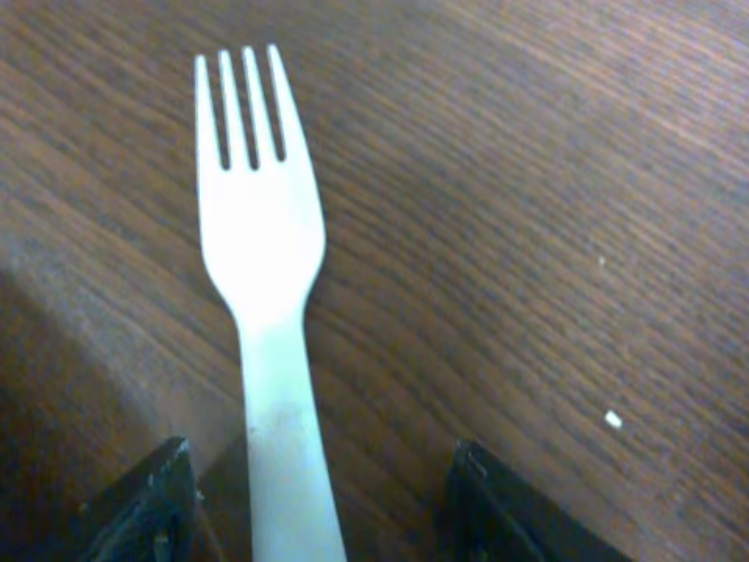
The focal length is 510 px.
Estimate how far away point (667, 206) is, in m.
0.113
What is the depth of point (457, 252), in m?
0.112
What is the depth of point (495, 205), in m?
0.115
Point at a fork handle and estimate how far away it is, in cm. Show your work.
Position in the image: (295, 517)
Opposite edges: (249, 450), (321, 437)
Span in the image = √((321 - 249)² + (450 - 437)²) = 73 px
Physical span ≈ 1.5 cm
Distance = focal length × physical span / span in the image = 510 × 1.5 / 73 = 10.5 cm
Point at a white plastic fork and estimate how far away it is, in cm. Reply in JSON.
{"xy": [259, 203], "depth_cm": 11.4}
